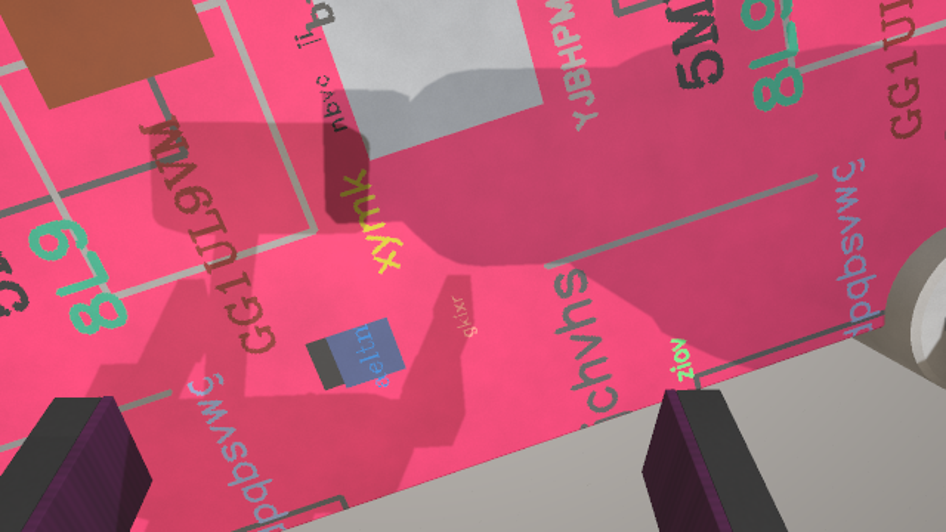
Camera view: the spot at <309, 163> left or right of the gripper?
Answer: left
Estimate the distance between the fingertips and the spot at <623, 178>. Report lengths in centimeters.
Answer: 19.9 cm
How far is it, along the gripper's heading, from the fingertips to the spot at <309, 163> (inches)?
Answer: 6.5 in
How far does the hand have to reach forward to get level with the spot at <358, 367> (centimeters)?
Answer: 13.5 cm
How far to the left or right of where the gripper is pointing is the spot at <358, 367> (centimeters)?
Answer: left 3.6 cm
